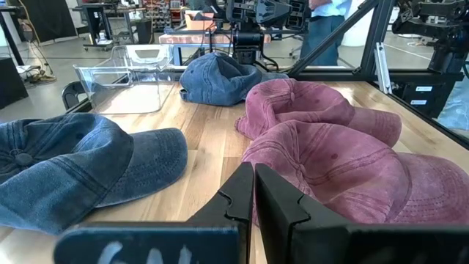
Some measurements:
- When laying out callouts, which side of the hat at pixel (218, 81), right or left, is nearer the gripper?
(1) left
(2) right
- (2)
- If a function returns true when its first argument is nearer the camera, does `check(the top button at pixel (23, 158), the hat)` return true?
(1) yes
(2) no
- (1)
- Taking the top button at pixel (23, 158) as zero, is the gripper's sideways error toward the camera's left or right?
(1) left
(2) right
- (2)
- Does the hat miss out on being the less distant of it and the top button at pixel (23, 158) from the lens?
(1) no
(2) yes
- (2)
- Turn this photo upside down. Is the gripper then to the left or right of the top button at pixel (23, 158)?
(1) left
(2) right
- (1)
